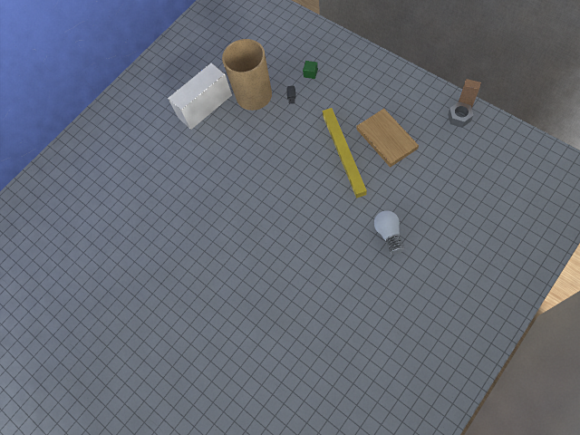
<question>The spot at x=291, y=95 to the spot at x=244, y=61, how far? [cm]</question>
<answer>11.1 centimeters</answer>
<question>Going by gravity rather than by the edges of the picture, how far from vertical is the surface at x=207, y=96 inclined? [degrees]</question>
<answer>0°</answer>
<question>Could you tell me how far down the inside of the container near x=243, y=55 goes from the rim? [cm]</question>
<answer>11.3 centimeters</answer>
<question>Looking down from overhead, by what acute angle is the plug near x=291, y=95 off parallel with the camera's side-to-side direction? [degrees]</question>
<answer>87°</answer>
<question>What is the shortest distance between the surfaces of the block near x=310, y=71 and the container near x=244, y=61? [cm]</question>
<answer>6.9 centimeters</answer>
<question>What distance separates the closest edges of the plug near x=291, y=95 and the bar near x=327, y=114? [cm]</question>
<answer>6.2 centimeters</answer>
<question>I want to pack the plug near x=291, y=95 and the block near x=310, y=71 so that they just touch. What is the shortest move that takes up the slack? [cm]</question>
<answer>3.0 centimeters</answer>
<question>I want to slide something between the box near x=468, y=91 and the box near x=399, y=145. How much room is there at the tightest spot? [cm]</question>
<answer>11.8 centimeters</answer>
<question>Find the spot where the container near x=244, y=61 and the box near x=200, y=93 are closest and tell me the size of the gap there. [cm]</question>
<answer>0.7 centimeters</answer>
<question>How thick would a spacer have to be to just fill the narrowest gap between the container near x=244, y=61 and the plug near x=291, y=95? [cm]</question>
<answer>3.0 centimeters</answer>
